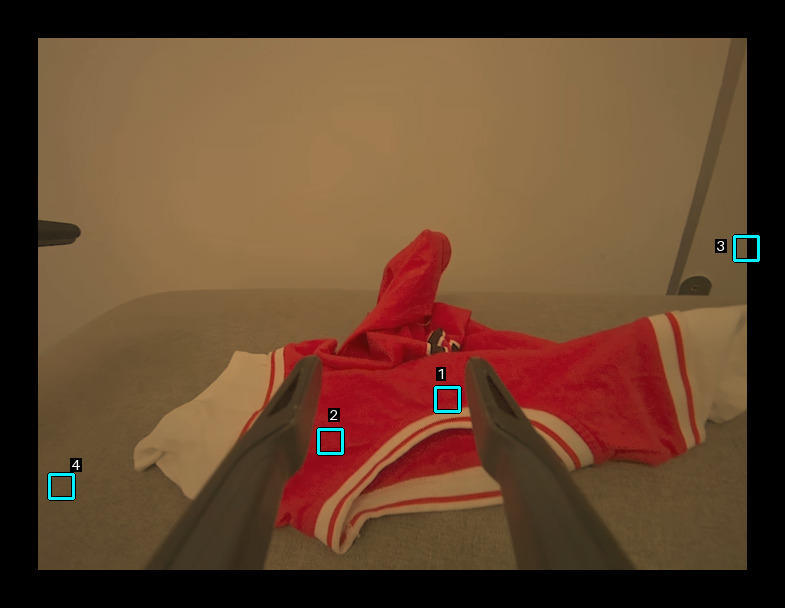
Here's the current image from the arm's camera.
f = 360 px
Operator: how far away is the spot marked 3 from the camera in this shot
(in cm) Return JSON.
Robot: {"value_cm": 49.7}
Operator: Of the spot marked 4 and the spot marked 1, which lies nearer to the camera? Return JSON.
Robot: {"value": "spot marked 1"}
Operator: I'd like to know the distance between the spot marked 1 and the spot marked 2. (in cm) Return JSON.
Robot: {"value_cm": 8.1}
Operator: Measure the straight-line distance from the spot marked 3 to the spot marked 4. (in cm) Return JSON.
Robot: {"value_cm": 81.5}
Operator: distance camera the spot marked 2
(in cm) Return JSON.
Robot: {"value_cm": 24.1}
